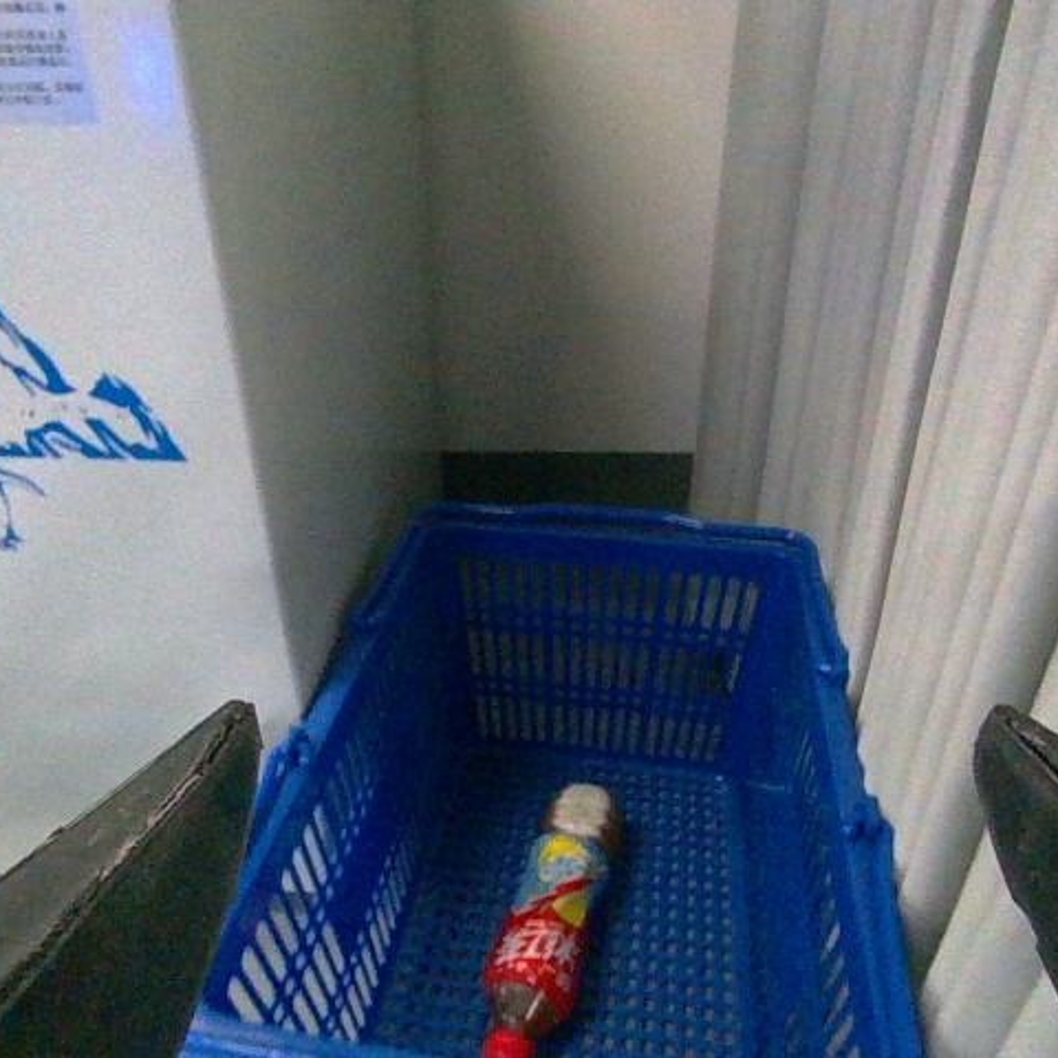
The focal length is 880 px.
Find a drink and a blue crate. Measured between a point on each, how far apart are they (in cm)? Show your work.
Drink: pixel (534, 959), depth ≈ 59.2 cm
Blue crate: pixel (541, 649), depth ≈ 77.1 cm
Offset in the image plane ≈ 18.9 cm
Depth offset = 77.1 - 59.2 = 17.9 cm
Straight-line distance = sqrt(offset in the image plane^2 + depth offset^2) = sqrt(18.9^2 + 17.9^2) = 26.0 cm
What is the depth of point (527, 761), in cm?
79.7
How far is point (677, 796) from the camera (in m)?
0.77
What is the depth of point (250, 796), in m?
0.10
